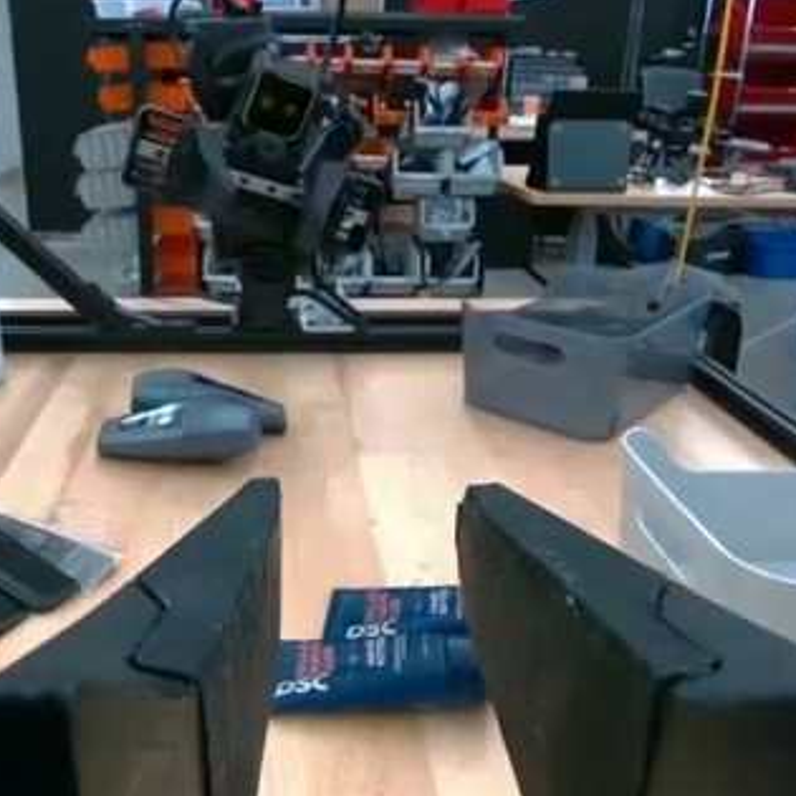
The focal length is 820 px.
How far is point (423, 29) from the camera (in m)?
2.215
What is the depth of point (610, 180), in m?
2.210
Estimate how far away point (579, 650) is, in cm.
6.9
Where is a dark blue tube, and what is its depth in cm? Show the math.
Position in the image: (392, 670)
Edge pixels: (377, 638), (379, 709)
Apparent size = √((379 − 377)² + (709 − 638)²) = 71 px
True size ≈ 2.8 cm
Distance = focal length × true size ÷ apparent size = 820 × 2.8 ÷ 71 = 32.3 cm
